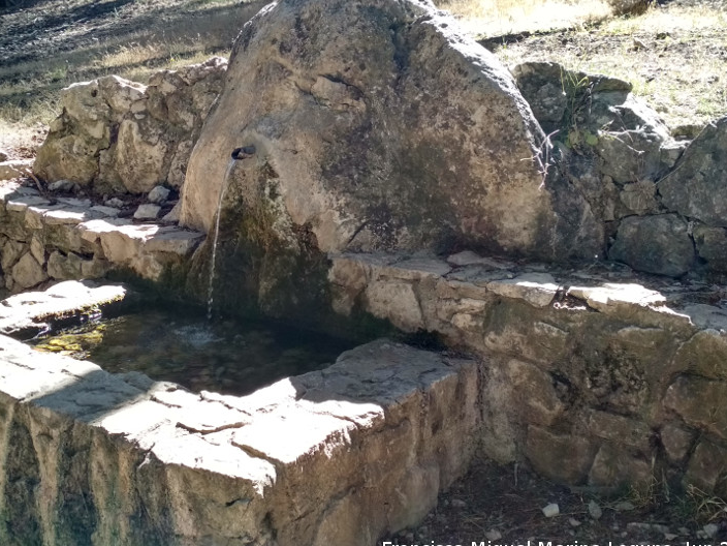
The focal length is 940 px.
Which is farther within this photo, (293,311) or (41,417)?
(293,311)

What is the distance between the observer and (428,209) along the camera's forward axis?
416 cm

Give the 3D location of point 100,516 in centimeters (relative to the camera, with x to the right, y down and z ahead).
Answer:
(-91, 84, 319)

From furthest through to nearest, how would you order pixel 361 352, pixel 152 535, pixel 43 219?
pixel 43 219
pixel 361 352
pixel 152 535

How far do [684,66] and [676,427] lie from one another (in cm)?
328

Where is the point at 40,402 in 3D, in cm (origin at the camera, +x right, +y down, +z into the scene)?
(-116, 47, 330)

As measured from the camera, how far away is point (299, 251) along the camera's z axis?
4.23 metres

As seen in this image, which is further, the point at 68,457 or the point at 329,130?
the point at 329,130

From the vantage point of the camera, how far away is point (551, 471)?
12.0ft

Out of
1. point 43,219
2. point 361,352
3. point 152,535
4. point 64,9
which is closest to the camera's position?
point 152,535

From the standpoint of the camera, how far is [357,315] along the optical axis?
4.05 meters

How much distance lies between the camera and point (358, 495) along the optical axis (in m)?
3.17

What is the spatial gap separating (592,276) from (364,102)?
1321 millimetres

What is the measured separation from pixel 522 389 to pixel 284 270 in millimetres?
1245

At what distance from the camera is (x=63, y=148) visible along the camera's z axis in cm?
590

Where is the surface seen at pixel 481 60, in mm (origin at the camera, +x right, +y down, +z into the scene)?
(513, -924, 4101)

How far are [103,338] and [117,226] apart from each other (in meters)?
0.88

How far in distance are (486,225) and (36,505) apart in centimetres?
214

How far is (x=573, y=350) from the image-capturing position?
11.6 ft

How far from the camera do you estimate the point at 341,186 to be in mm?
4181

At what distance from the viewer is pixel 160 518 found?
298cm

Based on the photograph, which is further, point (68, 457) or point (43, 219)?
point (43, 219)

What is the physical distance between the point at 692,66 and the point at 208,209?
127 inches
